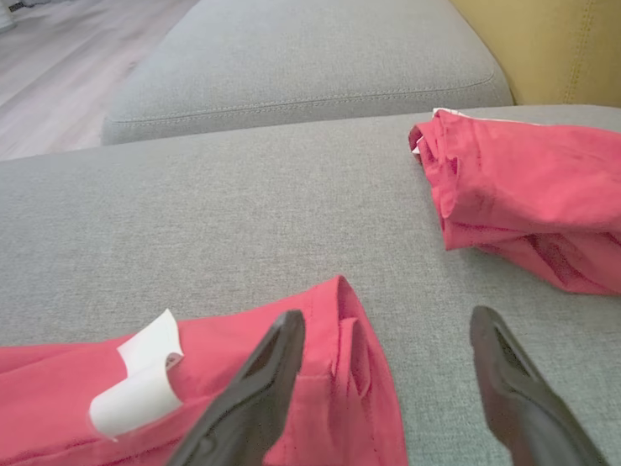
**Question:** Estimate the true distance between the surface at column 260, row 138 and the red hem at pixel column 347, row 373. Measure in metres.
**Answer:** Just about 0.284 m.

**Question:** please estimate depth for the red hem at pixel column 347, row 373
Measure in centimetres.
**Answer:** That's 13.7 cm.

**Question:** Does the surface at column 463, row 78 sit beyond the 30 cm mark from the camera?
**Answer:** yes

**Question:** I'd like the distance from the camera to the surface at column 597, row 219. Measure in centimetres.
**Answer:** I'd say 15.7 cm.

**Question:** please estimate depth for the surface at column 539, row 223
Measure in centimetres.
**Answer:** It's 16.6 cm away.

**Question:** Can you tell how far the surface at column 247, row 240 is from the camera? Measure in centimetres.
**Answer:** I'd estimate 25.3 cm.

